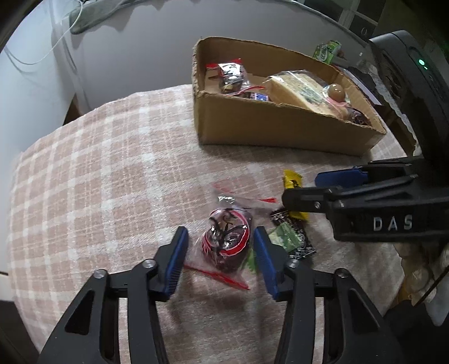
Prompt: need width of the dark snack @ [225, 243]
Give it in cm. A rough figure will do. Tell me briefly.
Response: Approximately 4 cm.

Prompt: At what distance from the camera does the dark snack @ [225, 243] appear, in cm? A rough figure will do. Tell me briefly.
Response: The depth is 12 cm.

